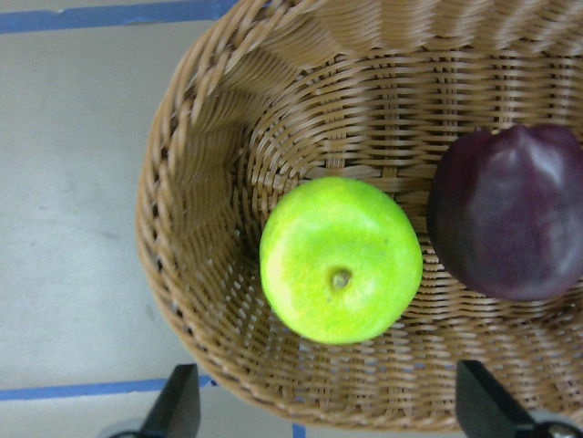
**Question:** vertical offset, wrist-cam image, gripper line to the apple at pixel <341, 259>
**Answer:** up 4 centimeters

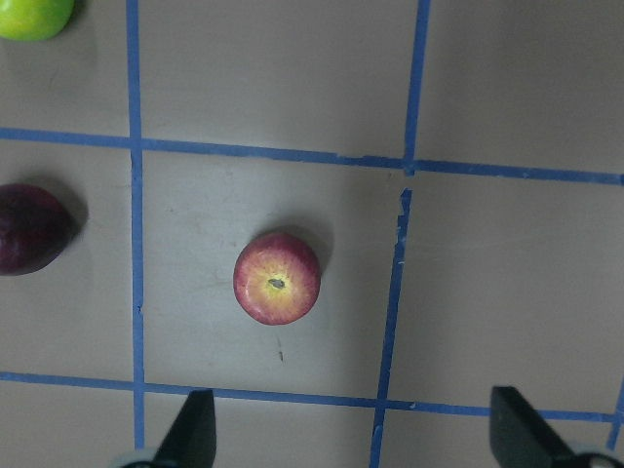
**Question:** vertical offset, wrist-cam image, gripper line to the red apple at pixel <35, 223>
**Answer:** up 4 centimeters

